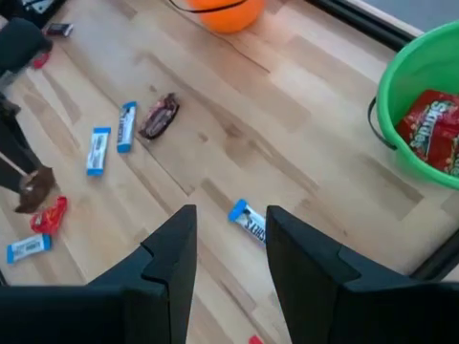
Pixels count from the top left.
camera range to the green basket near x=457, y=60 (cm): 33
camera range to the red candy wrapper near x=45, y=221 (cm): 54
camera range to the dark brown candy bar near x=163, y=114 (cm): 53
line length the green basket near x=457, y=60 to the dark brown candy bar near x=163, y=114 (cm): 40
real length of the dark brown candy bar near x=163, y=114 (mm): 87
